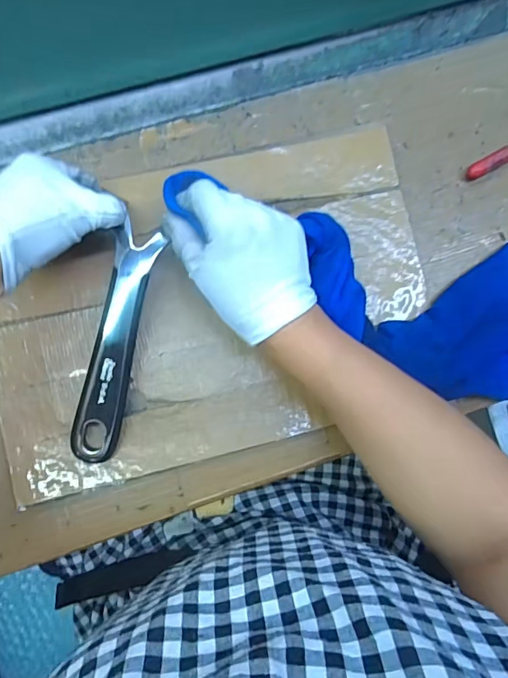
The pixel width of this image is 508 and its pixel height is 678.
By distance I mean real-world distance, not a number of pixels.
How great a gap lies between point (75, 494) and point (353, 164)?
359 mm

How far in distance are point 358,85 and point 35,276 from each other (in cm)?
32.7

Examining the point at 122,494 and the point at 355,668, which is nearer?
the point at 355,668

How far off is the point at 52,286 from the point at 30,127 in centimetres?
13.8

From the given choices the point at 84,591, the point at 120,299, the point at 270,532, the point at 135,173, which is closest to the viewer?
the point at 270,532

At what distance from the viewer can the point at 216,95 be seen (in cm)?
40.6

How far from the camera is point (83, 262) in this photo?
37.3 cm

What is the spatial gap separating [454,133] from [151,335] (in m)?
0.328

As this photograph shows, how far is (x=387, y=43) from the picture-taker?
0.427 meters

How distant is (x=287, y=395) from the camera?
0.386 metres

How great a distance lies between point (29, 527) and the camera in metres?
0.355

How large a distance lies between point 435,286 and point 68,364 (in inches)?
12.46

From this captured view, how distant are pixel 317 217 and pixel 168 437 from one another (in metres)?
0.212

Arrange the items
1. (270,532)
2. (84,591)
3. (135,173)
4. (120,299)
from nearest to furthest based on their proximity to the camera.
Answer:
(270,532), (120,299), (135,173), (84,591)

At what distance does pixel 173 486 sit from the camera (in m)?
0.370

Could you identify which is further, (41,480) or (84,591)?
(84,591)

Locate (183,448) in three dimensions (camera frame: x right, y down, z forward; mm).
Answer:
(-57, 88, 371)

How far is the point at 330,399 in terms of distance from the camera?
332mm

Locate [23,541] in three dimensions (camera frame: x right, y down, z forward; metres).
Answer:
(-0.180, 0.158, 0.355)

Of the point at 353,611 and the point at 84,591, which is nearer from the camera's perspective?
the point at 353,611

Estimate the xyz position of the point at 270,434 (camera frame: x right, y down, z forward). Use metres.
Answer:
(0.013, 0.078, 0.378)

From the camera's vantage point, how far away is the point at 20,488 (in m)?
0.354

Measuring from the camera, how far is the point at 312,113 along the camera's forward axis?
41.4 cm
